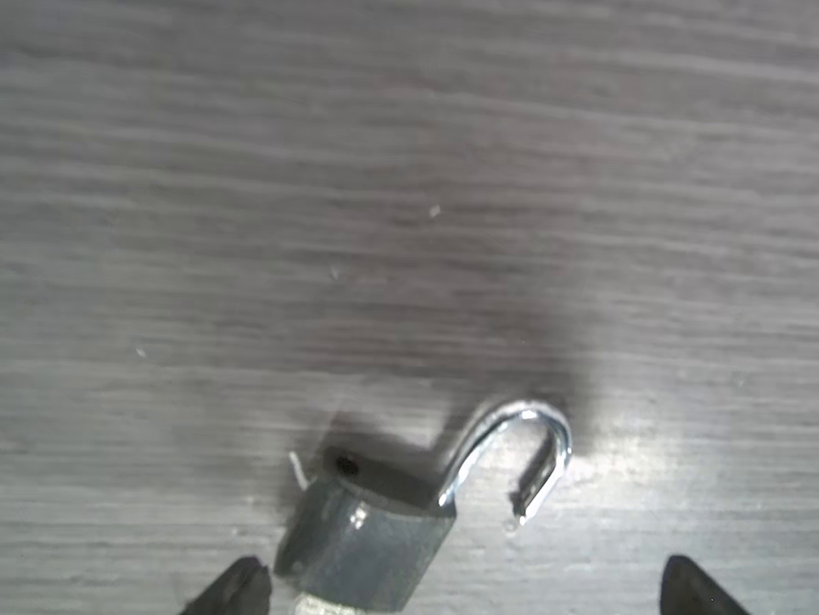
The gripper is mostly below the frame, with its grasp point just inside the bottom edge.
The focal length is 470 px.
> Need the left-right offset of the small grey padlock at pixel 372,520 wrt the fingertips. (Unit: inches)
0.7 inches to the left
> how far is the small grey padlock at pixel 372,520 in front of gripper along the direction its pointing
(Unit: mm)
9 millimeters
